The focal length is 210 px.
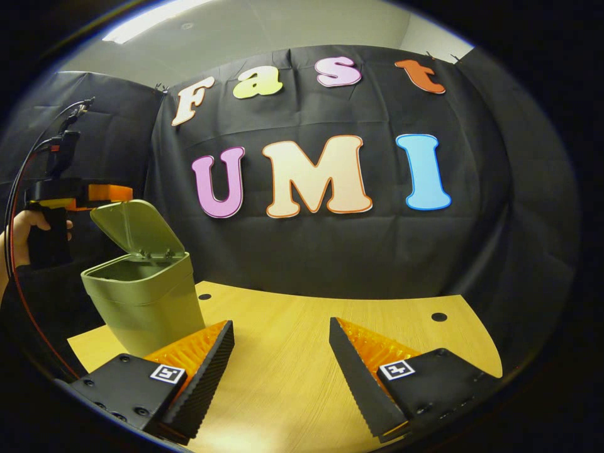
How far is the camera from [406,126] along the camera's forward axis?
0.55m

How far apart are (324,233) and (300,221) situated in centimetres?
9.3

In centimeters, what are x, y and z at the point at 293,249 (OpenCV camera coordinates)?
(-2.8, 8.9, 68.4)

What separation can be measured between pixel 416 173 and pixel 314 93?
0.51 m

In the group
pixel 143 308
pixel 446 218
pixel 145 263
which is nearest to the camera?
pixel 143 308

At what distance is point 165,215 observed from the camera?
0.83 m

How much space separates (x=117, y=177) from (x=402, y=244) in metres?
1.21

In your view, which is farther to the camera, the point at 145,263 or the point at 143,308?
the point at 145,263

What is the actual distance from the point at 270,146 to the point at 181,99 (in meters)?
0.72

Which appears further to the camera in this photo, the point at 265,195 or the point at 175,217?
the point at 175,217

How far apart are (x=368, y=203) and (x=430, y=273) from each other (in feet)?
1.15

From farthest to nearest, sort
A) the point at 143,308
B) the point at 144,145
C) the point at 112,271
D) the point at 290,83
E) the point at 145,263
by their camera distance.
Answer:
the point at 144,145, the point at 290,83, the point at 145,263, the point at 112,271, the point at 143,308

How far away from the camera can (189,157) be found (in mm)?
763

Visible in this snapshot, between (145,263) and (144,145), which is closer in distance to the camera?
(145,263)

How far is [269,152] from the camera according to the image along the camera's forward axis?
67.5 cm

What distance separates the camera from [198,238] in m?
0.78

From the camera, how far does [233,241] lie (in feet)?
2.43

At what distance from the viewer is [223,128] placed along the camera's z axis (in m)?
0.71

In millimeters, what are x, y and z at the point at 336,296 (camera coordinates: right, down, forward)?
(125, 275, 661)

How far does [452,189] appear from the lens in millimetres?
521

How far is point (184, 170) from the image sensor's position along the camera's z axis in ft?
2.52

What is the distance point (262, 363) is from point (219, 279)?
0.52 m

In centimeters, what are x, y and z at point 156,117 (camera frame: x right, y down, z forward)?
(-81.8, -74.3, 77.0)
